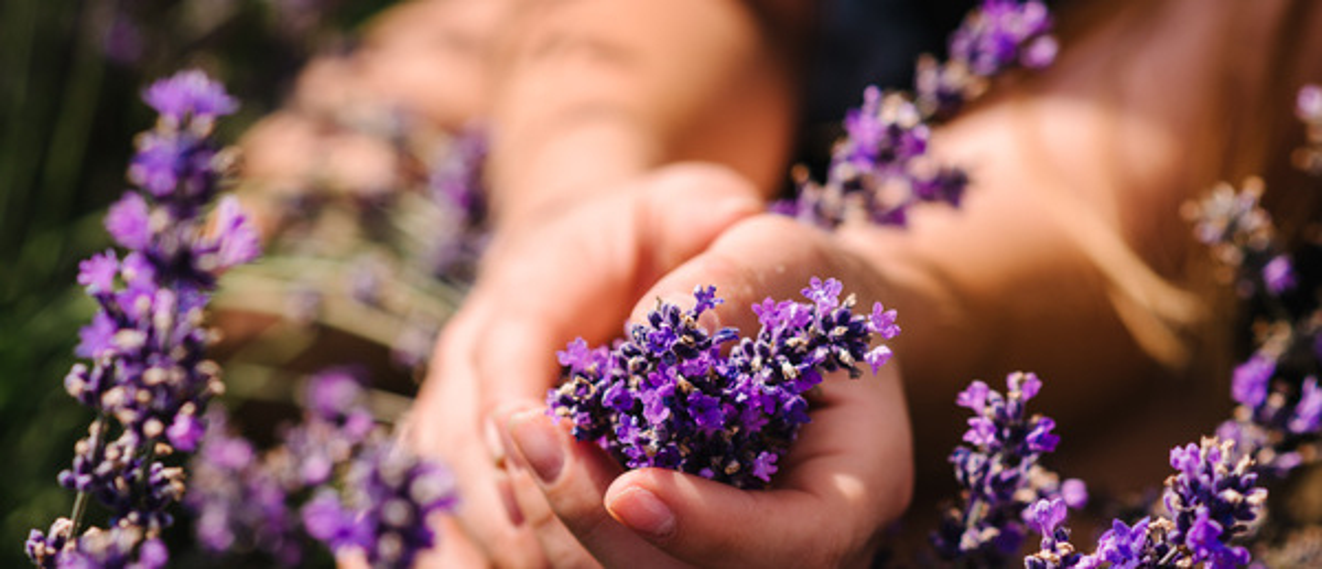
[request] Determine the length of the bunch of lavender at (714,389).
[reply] That's around 85 millimetres.
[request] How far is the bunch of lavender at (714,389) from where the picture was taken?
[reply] 319 millimetres.
